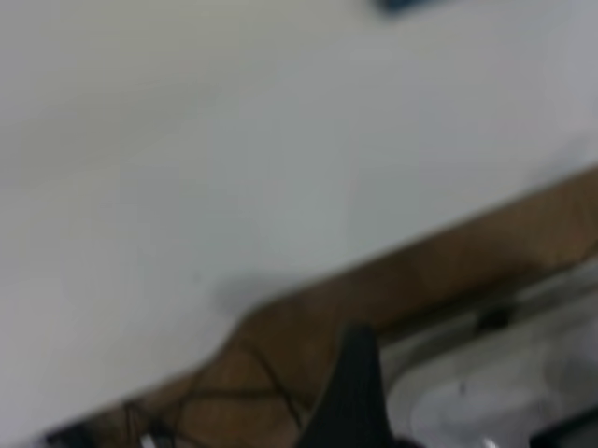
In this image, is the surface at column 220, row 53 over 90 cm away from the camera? no
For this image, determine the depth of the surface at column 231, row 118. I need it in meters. 0.384
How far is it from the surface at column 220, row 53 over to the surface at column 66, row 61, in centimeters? 9.8
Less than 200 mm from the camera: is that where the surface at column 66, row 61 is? no
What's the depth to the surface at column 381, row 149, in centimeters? 39.5
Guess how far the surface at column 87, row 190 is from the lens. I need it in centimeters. 37.1
